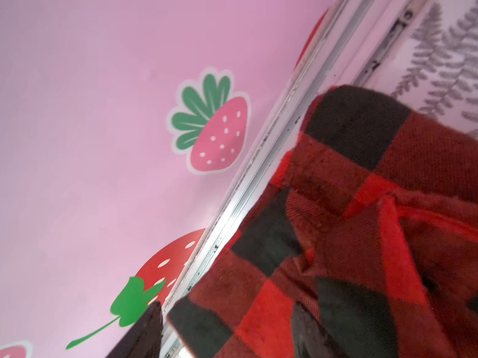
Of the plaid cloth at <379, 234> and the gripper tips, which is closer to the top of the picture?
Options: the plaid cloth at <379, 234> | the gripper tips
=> the plaid cloth at <379, 234>
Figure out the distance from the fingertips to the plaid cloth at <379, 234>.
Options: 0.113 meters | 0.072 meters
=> 0.072 meters
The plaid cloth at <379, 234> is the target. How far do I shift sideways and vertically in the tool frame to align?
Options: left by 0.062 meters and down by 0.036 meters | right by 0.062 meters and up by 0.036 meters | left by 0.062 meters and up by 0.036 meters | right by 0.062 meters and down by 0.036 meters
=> right by 0.062 meters and up by 0.036 meters
